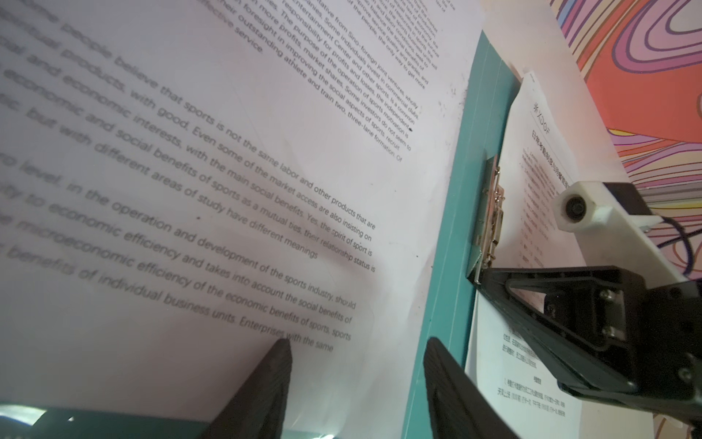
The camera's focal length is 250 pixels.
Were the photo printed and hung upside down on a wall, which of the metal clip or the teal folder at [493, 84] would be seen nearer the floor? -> the teal folder
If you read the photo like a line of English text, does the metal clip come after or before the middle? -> after
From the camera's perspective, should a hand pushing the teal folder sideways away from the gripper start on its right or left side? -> left
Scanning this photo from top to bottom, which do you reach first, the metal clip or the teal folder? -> the teal folder
